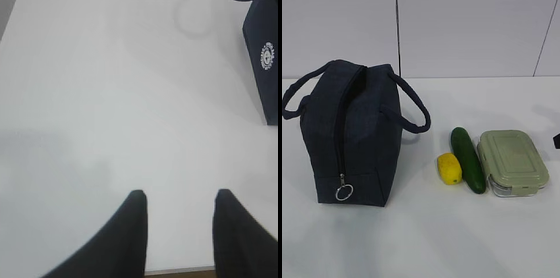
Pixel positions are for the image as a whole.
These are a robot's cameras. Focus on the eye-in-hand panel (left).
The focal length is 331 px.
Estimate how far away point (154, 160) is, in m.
0.40
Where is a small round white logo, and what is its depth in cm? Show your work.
Location: (268, 55)
Edge pixels: (267, 42), (267, 70)
Span in the image = 70 - 42 = 28 px
True span ≈ 3.3 cm
Distance from the camera = focal length · true span / span in the image = 331 · 3.3 / 28 = 39.0 cm
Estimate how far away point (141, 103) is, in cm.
45.4
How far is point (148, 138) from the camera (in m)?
0.42
